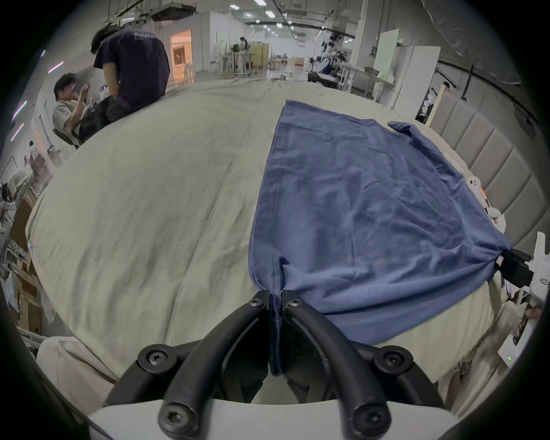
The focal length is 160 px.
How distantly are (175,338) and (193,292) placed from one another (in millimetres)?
41

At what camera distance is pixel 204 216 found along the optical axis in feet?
0.490

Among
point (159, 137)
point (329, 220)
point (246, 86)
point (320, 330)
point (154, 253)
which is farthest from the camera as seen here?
point (246, 86)

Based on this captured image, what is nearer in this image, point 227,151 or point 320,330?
point 320,330

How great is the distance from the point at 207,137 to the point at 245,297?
0.248m

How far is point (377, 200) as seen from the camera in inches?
7.12

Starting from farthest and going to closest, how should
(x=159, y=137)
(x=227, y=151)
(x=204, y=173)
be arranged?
(x=159, y=137) → (x=227, y=151) → (x=204, y=173)

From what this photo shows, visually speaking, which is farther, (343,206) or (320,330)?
(343,206)

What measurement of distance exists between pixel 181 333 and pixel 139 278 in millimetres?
63

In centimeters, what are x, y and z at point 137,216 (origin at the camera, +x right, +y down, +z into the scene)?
(-15.4, -0.5, 14.0)

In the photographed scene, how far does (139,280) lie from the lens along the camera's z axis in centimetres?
10.5

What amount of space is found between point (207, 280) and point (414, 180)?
1.142 feet

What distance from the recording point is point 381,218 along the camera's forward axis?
0.543 ft

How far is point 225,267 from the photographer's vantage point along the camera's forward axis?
125 millimetres

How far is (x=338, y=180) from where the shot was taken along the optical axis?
194mm

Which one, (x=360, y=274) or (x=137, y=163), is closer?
(x=360, y=274)

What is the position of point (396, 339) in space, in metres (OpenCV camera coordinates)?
(0.109, 0.107, 0.093)

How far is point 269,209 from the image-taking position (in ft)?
0.525

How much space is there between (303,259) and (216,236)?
0.079 m

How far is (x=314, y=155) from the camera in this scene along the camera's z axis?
21.9 cm

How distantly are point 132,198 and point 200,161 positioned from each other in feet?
0.344

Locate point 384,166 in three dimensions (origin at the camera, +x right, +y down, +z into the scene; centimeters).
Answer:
(18.7, -9.2, 22.8)

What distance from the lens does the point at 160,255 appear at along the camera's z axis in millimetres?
121
